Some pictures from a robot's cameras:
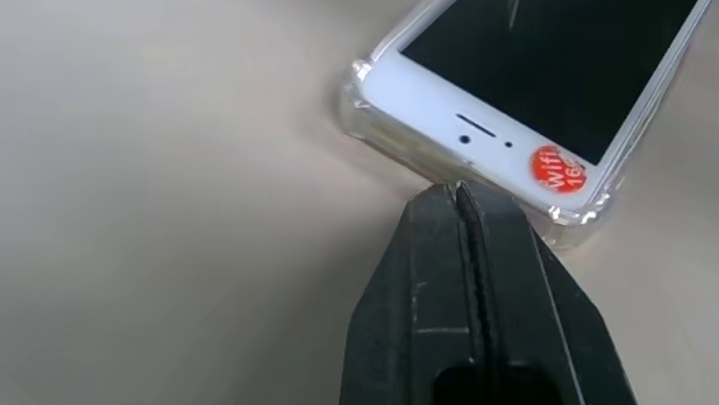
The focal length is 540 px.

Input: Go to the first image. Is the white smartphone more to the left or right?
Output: right
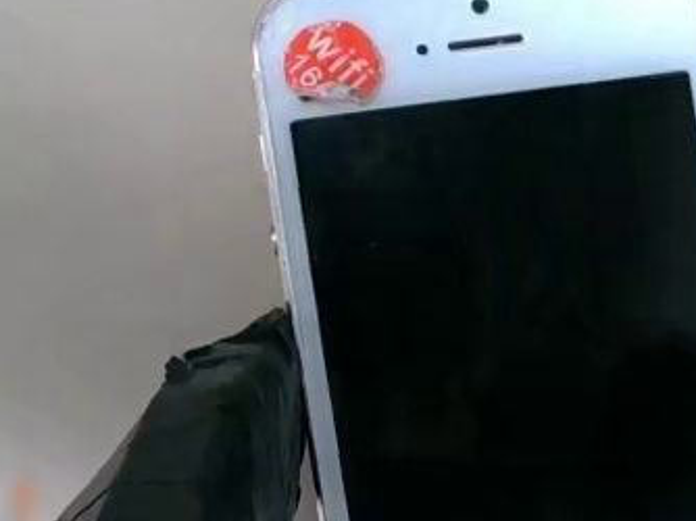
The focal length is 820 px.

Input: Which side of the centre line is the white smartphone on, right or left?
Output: right
